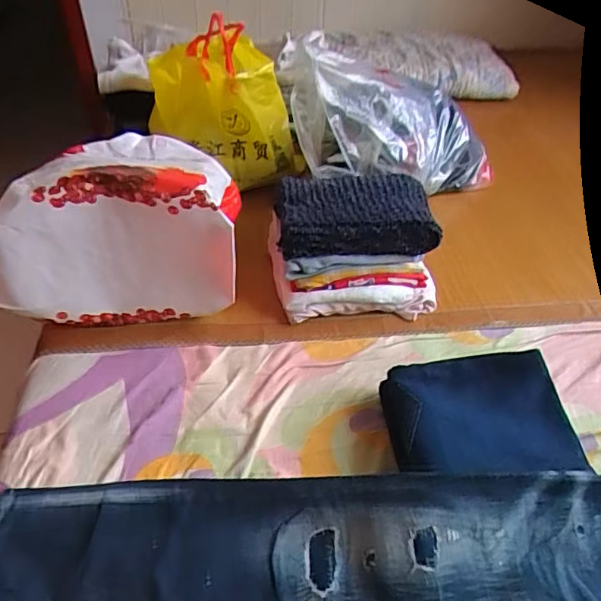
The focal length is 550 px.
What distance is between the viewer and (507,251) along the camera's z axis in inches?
48.14

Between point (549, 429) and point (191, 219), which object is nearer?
point (549, 429)

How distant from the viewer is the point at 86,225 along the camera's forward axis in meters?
0.871

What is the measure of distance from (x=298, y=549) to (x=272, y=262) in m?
0.577

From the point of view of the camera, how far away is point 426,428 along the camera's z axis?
775 millimetres

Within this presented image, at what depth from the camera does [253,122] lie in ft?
3.964

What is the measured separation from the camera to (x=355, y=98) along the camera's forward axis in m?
1.073

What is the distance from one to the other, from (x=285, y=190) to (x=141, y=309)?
0.350 meters

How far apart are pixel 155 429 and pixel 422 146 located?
741mm

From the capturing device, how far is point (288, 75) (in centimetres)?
144.2

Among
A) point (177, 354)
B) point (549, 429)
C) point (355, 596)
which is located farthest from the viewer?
point (177, 354)

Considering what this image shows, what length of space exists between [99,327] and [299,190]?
1.453ft

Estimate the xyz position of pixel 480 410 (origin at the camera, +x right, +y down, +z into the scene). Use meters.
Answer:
(0.261, 0.160, 0.796)

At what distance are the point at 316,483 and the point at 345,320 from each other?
14.33 inches

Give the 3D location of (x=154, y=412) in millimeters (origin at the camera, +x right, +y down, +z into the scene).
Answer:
(-222, 170, 836)

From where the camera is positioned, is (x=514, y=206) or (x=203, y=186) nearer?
(x=203, y=186)

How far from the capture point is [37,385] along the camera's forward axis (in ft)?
2.901

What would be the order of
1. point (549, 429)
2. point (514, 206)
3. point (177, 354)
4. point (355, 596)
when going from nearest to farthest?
point (355, 596) → point (549, 429) → point (177, 354) → point (514, 206)

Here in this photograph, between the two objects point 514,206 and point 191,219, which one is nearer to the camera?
point 191,219

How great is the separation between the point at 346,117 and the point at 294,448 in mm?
625

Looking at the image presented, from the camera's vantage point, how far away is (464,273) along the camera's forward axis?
1.157 m

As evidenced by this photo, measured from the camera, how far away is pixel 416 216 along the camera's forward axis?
38.66 inches

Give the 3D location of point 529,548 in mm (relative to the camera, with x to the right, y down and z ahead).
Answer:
(285, 309, 687)
